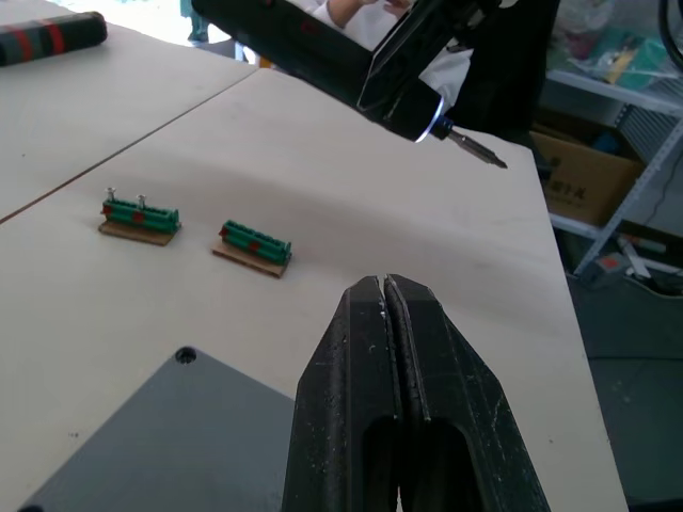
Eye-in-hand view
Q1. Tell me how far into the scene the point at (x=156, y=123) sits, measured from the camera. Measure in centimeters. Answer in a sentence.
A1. The estimated depth of the point at (x=156, y=123) from the camera is 40.7 centimeters.

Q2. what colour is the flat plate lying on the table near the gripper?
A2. Grey

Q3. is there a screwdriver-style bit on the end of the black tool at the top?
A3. Yes, a metal bit sticks out of its tip.

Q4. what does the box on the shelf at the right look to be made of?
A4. It looks like cardboard.

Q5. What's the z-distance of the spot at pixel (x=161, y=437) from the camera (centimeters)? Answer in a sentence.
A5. The camera sees the spot at pixel (x=161, y=437) at a depth of 13.3 centimeters.

